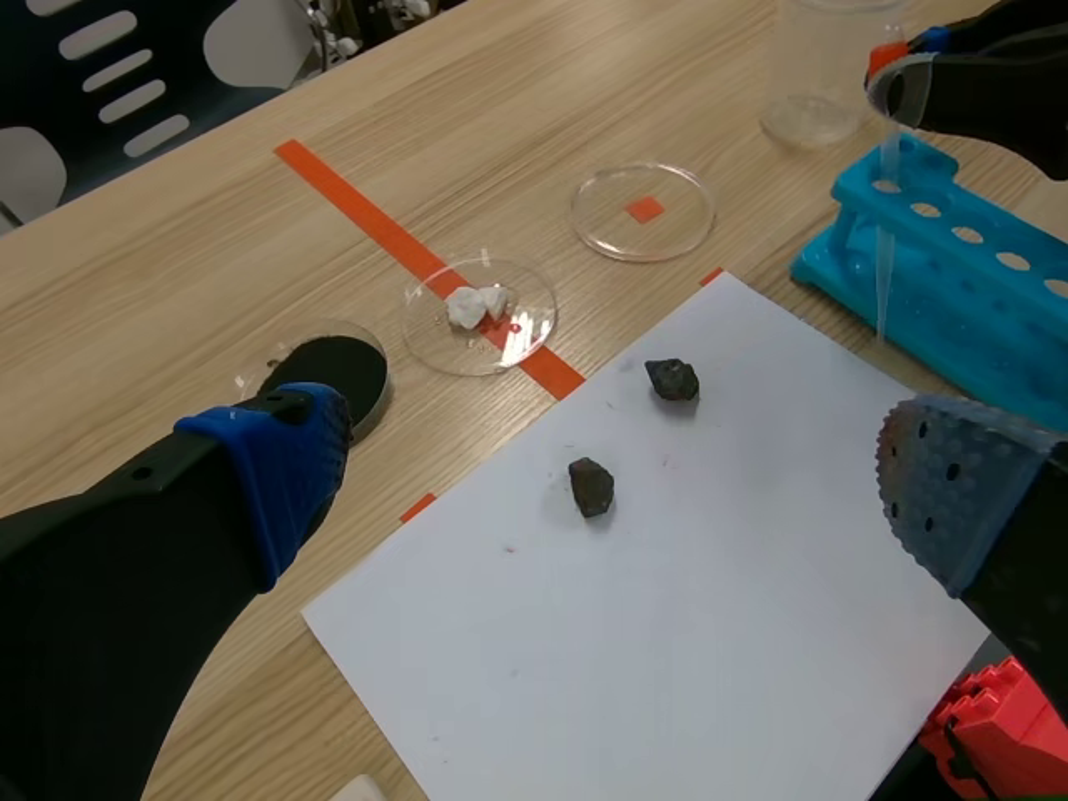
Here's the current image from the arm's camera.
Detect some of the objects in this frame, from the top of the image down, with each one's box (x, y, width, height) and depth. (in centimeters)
1. clear plastic cup: [761, 0, 142, 149]; 39.8 cm
2. black chair: [0, 0, 280, 204]; 85.4 cm
3. blue test tube rack: [793, 137, 275, 294]; 34.8 cm
4. clear petri dish: [571, 162, 145, 100]; 42.5 cm
5. red plastic object: [626, 197, 40, 28]; 42.6 cm
6. clear petri dish: [402, 250, 155, 125]; 37.2 cm
7. white paper sheet: [305, 275, 680, 526]; 29.2 cm
8. white chunk: [446, 287, 41, 43]; 37.4 cm
9. white chunk: [479, 287, 30, 33]; 37.6 cm
10. clear petri dish: [234, 319, 158, 125]; 37.0 cm
11. dark rock: [646, 359, 53, 41]; 33.0 cm
12. dark rock: [569, 457, 45, 62]; 30.1 cm
13. red plastic object: [919, 657, 149, 142]; 22.1 cm

